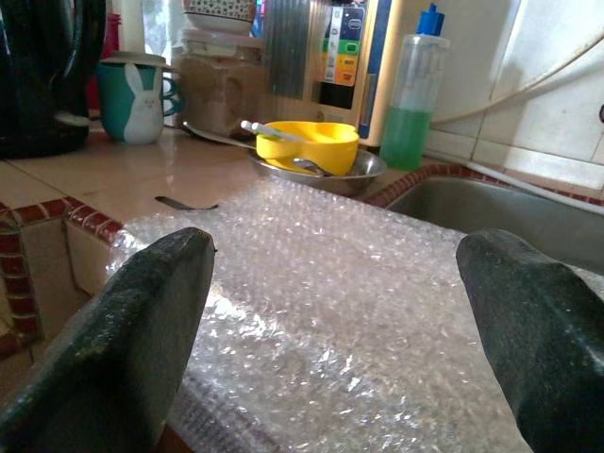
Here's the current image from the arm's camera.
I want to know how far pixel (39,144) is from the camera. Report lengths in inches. 16.3 inches
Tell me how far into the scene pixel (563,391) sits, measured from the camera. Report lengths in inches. 2.4 inches
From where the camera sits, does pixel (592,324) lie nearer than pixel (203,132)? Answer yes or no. Yes
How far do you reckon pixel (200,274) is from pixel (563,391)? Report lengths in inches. 3.0 inches
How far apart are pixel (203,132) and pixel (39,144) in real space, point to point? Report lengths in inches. 8.2 inches
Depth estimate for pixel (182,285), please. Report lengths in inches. 3.1 inches
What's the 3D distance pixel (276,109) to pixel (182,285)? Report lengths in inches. 22.3 inches
